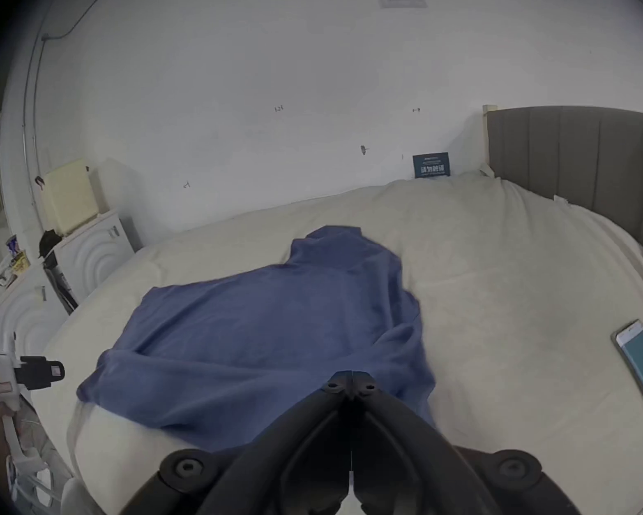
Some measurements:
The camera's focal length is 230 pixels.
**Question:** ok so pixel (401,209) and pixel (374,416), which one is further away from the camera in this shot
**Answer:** pixel (401,209)

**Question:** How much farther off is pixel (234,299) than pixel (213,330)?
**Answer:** 0.060m

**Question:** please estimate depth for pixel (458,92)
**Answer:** 0.770m

